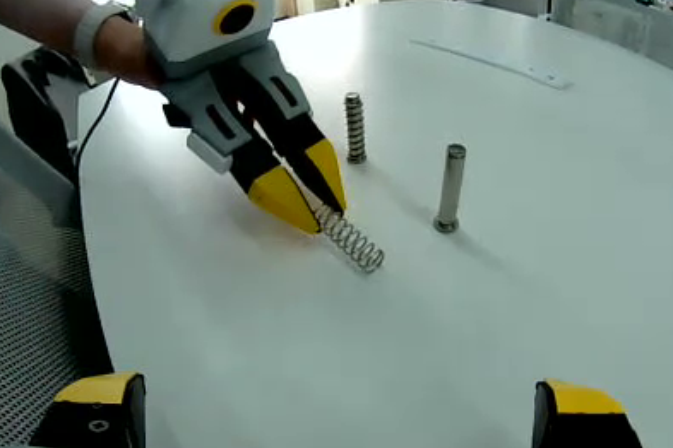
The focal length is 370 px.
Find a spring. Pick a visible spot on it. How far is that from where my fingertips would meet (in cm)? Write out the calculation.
Where the fingertips would meet: pixel (340, 380), depth ≈ 12.5 cm
Spring: pixel (338, 229), depth ≈ 23.0 cm
Ahead = object depth − fingertip depth = 23.0 − 12.5 = 10.5 cm
Right of the fingertips ≈ 0.1 cm
Down from the fingertips ≈ -5.2 cm
Distance = √(ahead² + right² + down²) = √(10.5² + 0.1² + (-5.2)²) = 11.7 cm
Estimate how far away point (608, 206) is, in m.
0.234
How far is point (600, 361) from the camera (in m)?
0.145
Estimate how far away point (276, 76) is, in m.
0.230
